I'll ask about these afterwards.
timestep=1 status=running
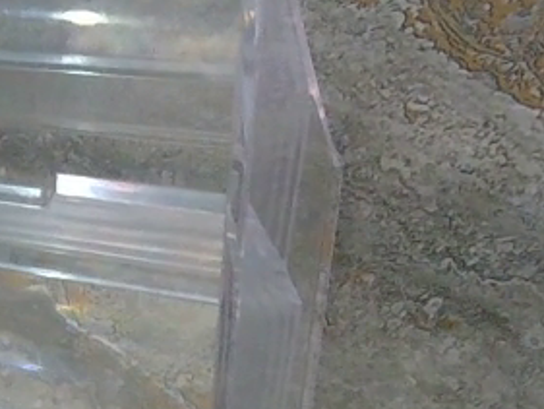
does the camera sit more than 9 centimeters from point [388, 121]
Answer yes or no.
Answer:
Yes.
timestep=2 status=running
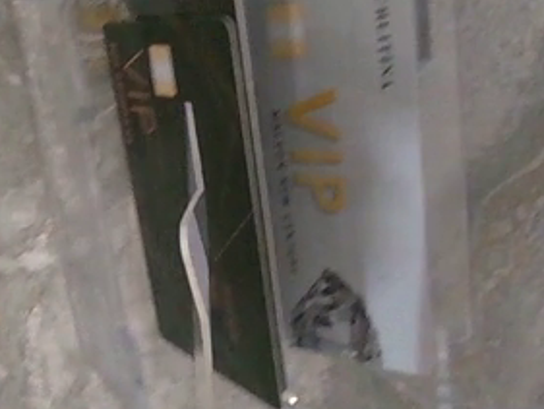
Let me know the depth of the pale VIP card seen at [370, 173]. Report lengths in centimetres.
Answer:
About 16.3 centimeters.
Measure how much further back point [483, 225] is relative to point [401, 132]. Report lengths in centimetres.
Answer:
About 6.7 centimeters.
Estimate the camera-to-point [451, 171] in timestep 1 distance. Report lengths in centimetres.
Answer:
About 13.4 centimeters.
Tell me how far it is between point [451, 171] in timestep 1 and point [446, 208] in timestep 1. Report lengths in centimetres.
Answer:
About 0.6 centimeters.
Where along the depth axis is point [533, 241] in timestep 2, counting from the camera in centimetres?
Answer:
About 22.4 centimeters.
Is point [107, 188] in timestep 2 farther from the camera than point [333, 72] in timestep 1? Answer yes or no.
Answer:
Yes.
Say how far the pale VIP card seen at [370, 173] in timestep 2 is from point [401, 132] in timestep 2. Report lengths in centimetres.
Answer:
About 1.4 centimeters.
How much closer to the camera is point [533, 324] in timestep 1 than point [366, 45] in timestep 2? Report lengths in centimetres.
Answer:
2.1 centimeters.
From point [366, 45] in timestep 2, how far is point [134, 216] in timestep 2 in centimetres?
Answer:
About 8.3 centimeters.
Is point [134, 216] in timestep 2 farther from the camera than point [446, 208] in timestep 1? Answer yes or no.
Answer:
Yes.
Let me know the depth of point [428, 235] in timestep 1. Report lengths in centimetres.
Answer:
About 13.5 centimeters.
